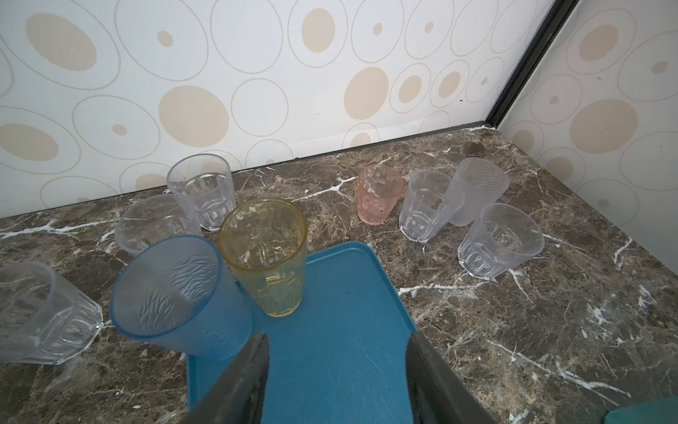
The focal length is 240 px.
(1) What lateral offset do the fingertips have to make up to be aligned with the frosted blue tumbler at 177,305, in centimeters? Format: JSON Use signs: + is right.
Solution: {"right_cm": -16.0}
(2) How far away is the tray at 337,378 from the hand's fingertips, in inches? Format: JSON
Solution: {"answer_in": 8.9}
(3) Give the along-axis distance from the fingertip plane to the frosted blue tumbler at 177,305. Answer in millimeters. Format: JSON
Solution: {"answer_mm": 118}
